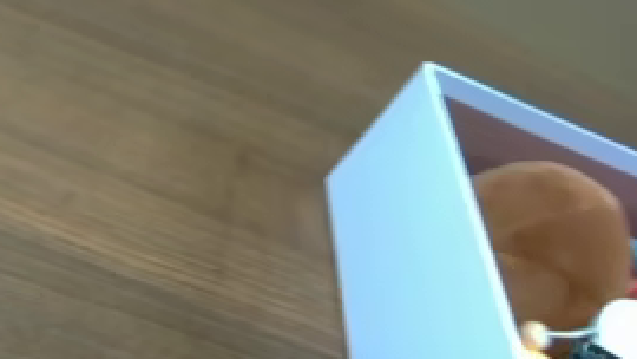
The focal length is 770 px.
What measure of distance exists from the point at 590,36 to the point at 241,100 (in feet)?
1.29

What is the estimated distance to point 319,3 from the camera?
0.56 metres

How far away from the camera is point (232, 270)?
0.35m

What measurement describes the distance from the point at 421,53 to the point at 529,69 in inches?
5.17

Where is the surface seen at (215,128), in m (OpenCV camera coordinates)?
(-0.055, -0.027, 0.405)

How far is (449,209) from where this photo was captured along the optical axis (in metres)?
0.32

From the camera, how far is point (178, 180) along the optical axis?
364 mm

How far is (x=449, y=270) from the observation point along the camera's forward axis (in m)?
0.31

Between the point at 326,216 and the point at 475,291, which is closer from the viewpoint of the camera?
the point at 475,291

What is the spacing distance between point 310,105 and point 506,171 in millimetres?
131

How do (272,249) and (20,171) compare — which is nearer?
(20,171)

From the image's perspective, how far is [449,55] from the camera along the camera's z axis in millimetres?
615

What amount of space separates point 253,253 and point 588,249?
0.481ft

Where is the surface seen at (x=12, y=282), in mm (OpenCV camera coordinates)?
(-116, 39, 281)

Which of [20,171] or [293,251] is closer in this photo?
[20,171]

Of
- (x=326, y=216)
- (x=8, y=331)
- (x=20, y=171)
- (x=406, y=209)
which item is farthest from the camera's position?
(x=326, y=216)

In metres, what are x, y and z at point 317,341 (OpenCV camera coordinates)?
(-0.002, 0.070, 0.349)

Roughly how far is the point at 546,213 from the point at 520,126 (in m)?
0.06

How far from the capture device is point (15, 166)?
12.42 inches

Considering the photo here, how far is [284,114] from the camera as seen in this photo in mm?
446

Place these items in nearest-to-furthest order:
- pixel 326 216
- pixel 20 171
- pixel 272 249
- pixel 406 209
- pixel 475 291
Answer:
pixel 475 291
pixel 20 171
pixel 406 209
pixel 272 249
pixel 326 216

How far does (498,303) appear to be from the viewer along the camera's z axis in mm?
281

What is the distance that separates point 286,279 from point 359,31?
0.838 ft
